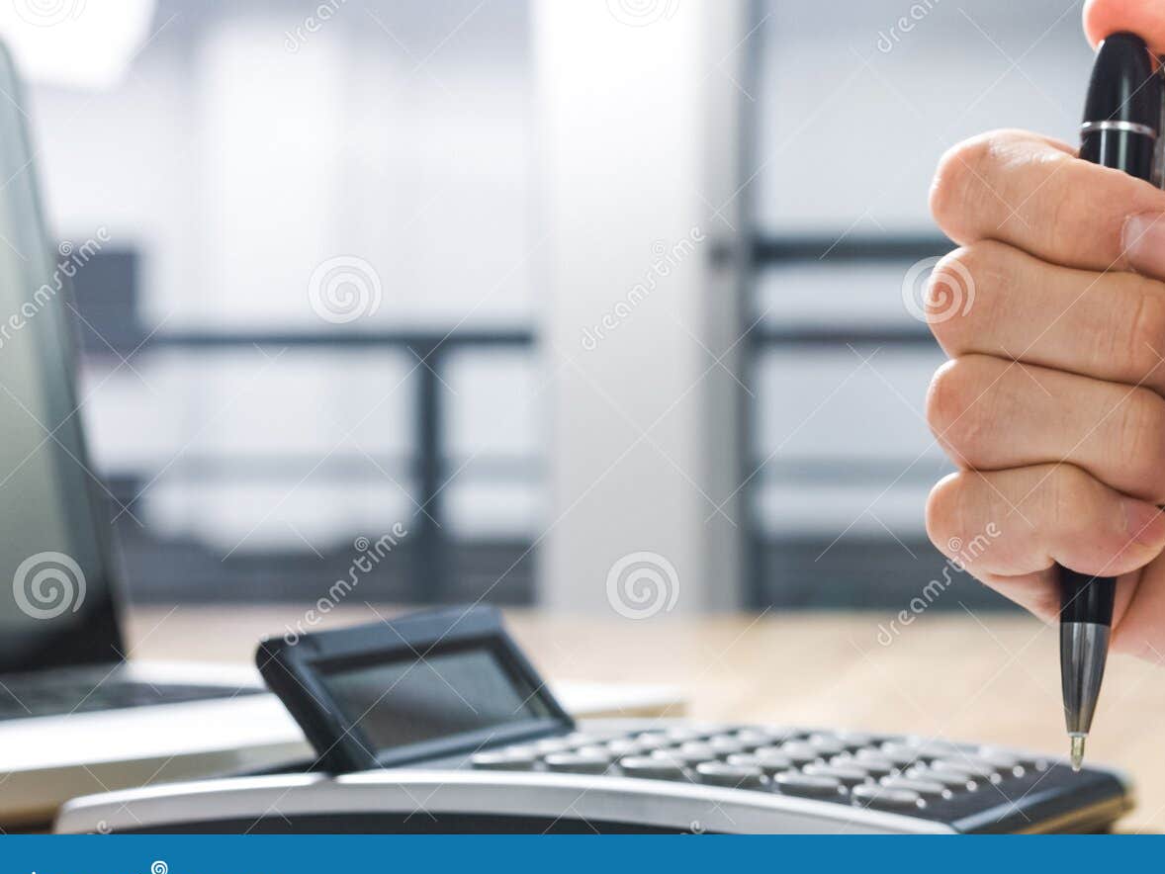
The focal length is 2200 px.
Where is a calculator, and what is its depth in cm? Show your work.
Pixel: (564, 772)
Opposite edges: (73, 804), (1125, 796)
Apparent size = sqrt((1125 - 73)^2 + (804 - 796)^2) = 1052 px
Actual size: about 19.1 cm
Distance from the camera = focal length * actual size / apparent size = 2200 * 19.1 / 1052 = 39.9 cm
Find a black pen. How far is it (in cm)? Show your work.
Pixel: (1131, 152)
Opposite edges: (1075, 765), (1131, 39)
Apparent size = sqrt((1131 - 1075)^2 + (765 - 39)^2) = 728 px
Actual size: about 13.8 cm
Distance from the camera = focal length * actual size / apparent size = 2200 * 13.8 / 728 = 41.7 cm
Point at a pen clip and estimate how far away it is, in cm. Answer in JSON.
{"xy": [1163, 127], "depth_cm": 42.3}
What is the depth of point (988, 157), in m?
0.44
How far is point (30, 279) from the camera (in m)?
0.55
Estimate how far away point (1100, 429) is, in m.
0.44
